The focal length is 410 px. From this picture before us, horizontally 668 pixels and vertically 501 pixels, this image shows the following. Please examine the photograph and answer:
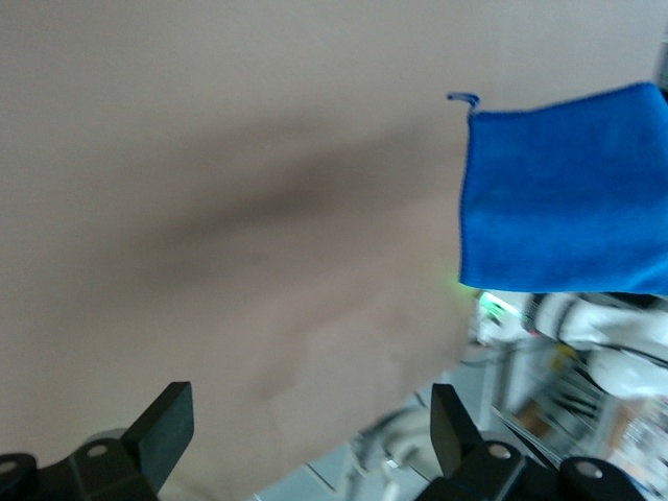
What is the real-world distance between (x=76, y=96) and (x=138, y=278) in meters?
0.23

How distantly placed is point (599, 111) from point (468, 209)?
0.453 feet

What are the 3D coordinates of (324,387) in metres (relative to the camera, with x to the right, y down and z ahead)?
(-0.027, 0.271, 0.826)

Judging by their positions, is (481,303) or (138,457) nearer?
(138,457)

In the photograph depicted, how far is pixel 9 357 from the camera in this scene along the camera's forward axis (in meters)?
0.48

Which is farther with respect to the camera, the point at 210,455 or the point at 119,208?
the point at 210,455

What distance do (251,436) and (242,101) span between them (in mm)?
585

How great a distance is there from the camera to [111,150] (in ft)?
1.55

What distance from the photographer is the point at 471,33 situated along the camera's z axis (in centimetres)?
74.6

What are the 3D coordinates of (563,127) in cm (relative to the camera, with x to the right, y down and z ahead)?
(19.7, -11.1, 35.0)

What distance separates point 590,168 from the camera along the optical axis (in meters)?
0.34

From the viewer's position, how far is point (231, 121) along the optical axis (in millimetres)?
543

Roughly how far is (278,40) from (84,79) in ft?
0.80

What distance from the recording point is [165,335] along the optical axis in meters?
0.59

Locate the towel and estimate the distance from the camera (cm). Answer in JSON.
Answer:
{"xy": [564, 199], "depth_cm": 33.2}

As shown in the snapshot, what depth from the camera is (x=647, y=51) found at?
1.17 metres

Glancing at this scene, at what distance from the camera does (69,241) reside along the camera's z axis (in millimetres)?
477

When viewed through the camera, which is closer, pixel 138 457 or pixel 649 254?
pixel 138 457
